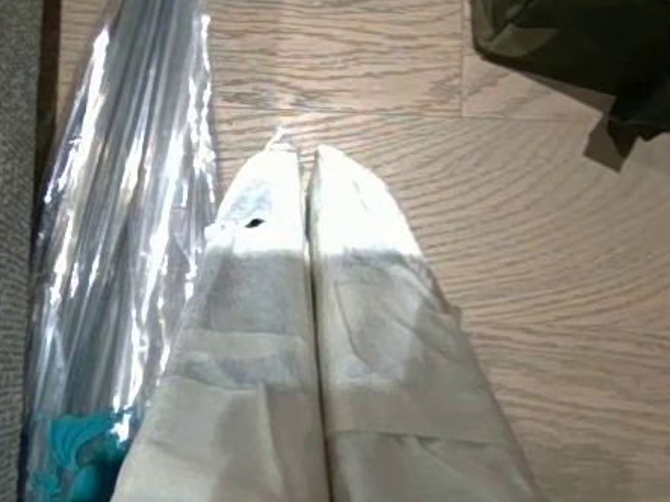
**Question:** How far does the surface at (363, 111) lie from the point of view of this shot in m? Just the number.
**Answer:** 0.662

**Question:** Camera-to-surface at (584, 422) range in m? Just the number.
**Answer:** 0.663

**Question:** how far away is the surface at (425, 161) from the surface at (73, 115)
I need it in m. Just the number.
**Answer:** 0.235

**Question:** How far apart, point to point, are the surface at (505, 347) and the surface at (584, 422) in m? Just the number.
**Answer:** 0.070

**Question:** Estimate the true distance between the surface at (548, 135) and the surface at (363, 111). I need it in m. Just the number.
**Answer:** 0.122

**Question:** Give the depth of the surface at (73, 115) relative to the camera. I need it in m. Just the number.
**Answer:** 0.629

